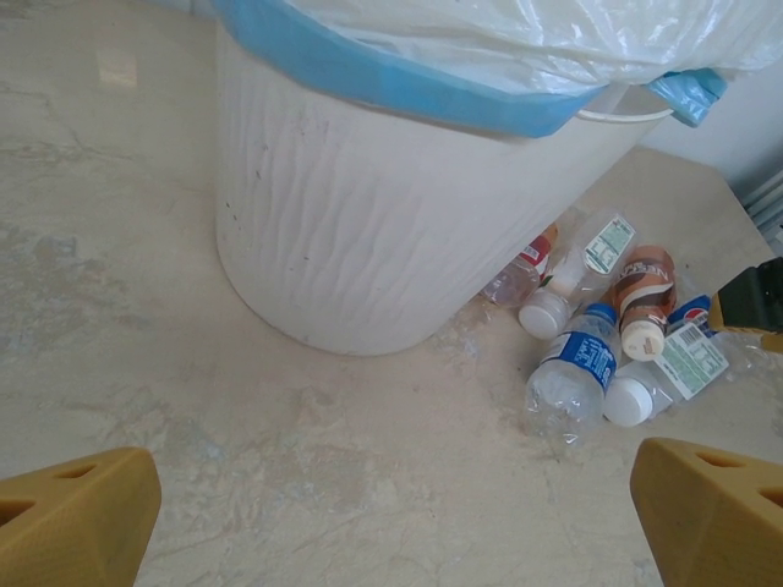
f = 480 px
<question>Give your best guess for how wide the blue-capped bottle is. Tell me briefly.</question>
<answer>Probably around 5.3 centimetres.</answer>
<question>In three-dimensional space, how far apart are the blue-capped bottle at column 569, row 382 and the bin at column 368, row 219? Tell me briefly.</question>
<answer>About 22.6 centimetres, straight-line.</answer>
